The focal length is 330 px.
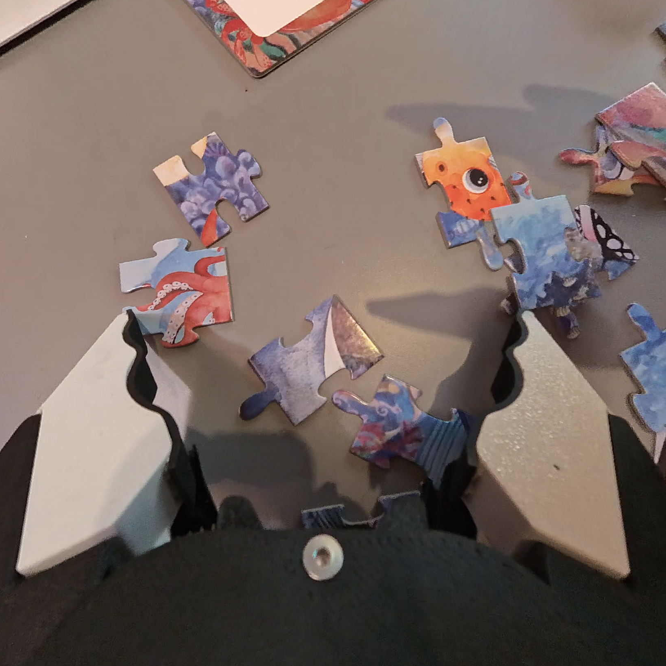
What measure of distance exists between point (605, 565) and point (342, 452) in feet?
0.290

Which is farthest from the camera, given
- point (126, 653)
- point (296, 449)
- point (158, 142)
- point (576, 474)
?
point (158, 142)

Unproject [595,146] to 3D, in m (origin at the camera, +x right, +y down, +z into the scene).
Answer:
(0.120, -0.085, 0.153)

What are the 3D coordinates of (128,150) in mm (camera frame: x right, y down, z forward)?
(-96, -85, 151)

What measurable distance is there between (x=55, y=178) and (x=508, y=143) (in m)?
0.211

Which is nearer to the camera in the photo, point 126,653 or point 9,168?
point 126,653

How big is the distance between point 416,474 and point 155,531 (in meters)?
0.096

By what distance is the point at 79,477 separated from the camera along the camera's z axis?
6.3cm

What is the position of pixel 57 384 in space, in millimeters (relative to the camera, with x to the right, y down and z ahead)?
(-115, 22, 135)

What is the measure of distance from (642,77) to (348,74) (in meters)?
0.140

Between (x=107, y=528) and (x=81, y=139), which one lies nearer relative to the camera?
(x=107, y=528)

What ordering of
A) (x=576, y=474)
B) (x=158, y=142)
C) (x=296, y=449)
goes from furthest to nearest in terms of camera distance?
1. (x=158, y=142)
2. (x=296, y=449)
3. (x=576, y=474)

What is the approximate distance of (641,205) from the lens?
148 mm

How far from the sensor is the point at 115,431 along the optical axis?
0.072 metres

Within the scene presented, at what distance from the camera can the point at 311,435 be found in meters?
0.133

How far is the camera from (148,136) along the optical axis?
0.153 m

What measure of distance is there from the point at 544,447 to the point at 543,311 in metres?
0.089

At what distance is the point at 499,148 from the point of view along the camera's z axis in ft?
0.501

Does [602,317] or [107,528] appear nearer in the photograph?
[107,528]

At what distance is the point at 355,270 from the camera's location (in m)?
0.144

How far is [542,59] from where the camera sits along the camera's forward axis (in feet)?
0.524

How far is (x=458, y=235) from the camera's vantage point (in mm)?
145

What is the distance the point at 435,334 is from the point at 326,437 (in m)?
0.062
